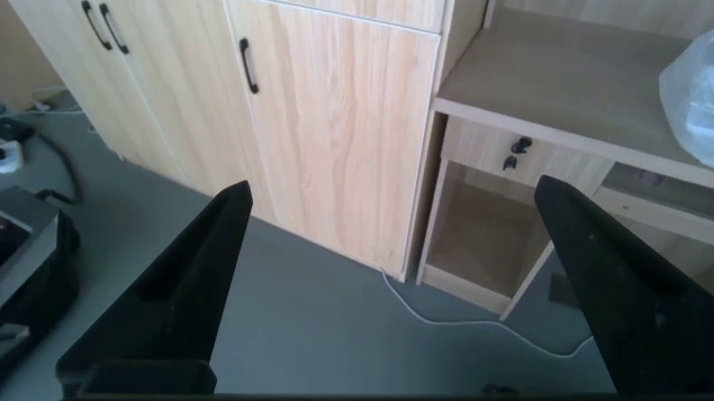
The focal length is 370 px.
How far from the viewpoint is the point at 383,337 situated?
1.054m

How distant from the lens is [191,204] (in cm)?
132.3

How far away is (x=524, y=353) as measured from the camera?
1.027 m

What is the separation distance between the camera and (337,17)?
0.641 m

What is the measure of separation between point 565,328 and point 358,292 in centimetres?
61.7

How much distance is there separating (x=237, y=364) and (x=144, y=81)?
0.811 meters

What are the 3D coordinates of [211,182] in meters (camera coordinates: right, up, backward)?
(-0.476, 0.057, -1.211)

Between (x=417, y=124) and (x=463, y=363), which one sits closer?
(x=417, y=124)

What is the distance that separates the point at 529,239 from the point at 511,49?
1.784ft

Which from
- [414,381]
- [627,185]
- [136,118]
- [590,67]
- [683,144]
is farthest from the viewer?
[136,118]

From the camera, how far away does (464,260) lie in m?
1.097

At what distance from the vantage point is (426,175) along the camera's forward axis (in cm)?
83.5

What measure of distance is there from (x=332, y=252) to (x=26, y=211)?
0.870 meters

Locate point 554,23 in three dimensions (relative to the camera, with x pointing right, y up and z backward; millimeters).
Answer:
(456, 409, -853)

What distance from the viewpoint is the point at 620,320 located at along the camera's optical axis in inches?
3.45

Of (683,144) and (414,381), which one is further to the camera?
(414,381)

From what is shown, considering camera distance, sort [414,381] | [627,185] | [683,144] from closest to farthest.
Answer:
[683,144]
[627,185]
[414,381]

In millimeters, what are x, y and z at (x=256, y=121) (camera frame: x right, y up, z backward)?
(-246, 192, -909)

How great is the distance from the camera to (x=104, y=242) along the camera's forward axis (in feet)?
4.026

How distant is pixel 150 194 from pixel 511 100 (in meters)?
1.254

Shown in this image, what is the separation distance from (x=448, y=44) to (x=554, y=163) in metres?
0.286

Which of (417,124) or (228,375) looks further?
(228,375)

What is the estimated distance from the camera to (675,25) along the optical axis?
0.804 m
